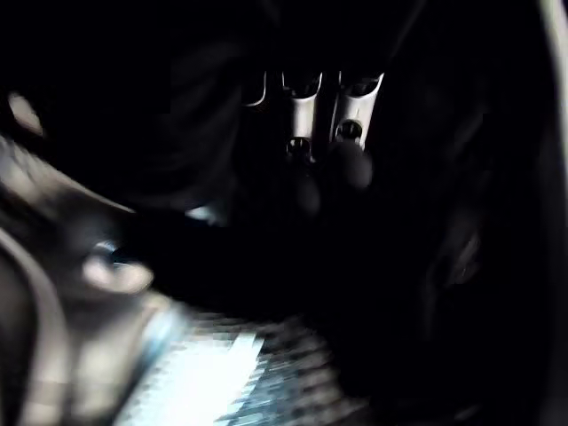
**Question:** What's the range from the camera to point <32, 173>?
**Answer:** 0.062 metres

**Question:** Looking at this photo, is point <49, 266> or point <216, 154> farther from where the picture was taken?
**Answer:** point <216, 154>

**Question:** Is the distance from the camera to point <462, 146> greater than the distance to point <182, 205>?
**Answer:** no

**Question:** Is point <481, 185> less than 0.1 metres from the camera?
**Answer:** yes

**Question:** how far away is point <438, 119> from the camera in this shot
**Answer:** 0.073 metres

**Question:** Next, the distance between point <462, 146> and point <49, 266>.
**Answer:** 0.104 metres

